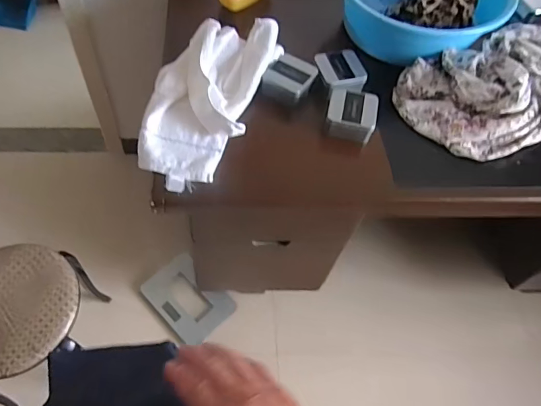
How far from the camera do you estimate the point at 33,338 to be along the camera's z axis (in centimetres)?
87.0

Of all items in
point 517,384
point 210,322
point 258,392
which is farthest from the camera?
point 517,384

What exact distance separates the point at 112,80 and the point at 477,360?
1.671 metres

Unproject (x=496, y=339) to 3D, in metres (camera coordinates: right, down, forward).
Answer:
(0.789, 0.488, 1.679)

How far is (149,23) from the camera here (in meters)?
1.256

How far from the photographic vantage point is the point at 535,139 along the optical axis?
33.82 inches

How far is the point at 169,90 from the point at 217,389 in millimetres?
647

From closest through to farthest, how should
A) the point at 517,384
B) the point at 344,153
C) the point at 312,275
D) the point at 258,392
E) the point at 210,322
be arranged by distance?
the point at 258,392
the point at 344,153
the point at 312,275
the point at 210,322
the point at 517,384

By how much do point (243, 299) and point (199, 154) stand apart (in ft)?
2.627

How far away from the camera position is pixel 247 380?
36.5 cm

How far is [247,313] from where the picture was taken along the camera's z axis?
143.3 cm

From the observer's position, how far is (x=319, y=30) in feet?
3.497

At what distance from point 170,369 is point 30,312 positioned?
68.8cm

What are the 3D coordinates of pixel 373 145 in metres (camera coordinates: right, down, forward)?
(0.186, -0.108, 0.850)

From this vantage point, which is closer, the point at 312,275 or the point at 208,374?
the point at 208,374

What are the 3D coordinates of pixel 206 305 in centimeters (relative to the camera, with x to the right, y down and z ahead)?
(-22.4, 34.7, 145.4)

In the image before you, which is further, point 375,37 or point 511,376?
point 511,376

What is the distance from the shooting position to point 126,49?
133.5cm

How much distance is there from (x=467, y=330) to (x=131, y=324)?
122.6 cm

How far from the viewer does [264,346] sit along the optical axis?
136.9 cm

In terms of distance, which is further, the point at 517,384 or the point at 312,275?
the point at 517,384

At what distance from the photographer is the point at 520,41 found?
955 millimetres

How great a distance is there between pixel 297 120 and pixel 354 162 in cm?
14.5
